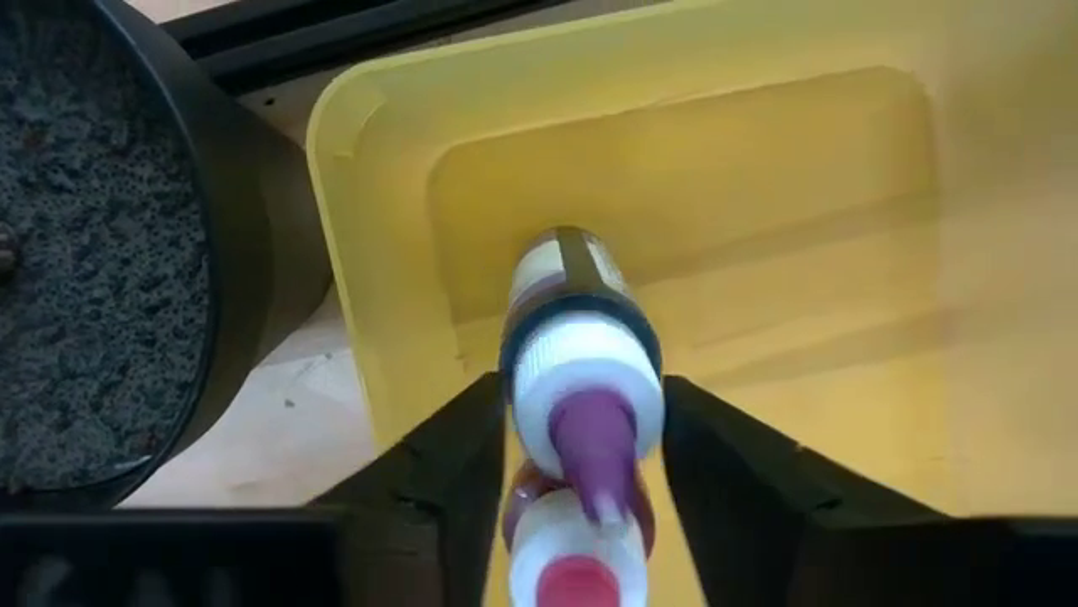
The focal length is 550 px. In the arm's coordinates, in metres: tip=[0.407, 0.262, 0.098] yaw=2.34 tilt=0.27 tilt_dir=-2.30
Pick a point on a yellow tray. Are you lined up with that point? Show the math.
Yellow tray: at (805, 152)
Where the gripper would land: (593, 403)
Offset right in the picture ≈ 0.075 m
Offset up in the picture ≈ 0.064 m
Picture right, in the arm's axes = (cos(yaw), sin(yaw)) = (cos(2.34), sin(2.34)) = (-0.696, 0.718)
Picture up, in the arm's axes = (-sin(yaw), cos(yaw)) = (-0.718, -0.696)
Move = offset right * picture right + offset up * picture up = 0.075 * (-0.696, 0.718) + 0.064 * (-0.718, -0.696) = (-0.098, 0.009) m
Goal = tip + move = (0.407, 0.262) + (-0.098, 0.009) = (0.309, 0.271) m
Length of the move = sqrt((-0.098)^2 + 0.009^2) = 0.098 m
Lined up (within 0.02 m)? 0.098 >= 0.02, so no
